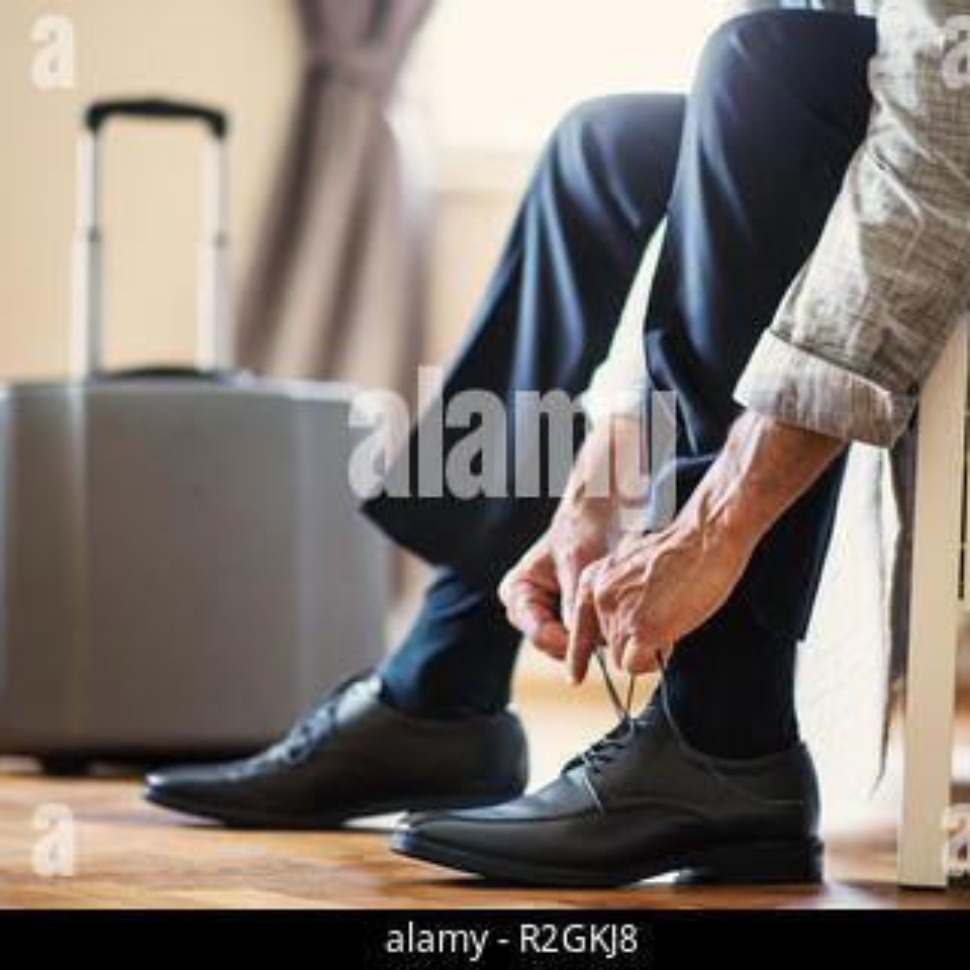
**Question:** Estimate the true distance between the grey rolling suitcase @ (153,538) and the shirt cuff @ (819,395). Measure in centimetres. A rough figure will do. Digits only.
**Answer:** 107

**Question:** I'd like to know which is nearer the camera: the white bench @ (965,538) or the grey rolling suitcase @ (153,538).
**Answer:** white bench

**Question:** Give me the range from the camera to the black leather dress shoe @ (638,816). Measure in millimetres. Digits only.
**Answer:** 1797

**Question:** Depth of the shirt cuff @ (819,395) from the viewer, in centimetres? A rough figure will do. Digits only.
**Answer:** 171

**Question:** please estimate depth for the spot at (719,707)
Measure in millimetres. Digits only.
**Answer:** 1810

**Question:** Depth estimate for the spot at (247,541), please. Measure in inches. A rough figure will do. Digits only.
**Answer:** 104

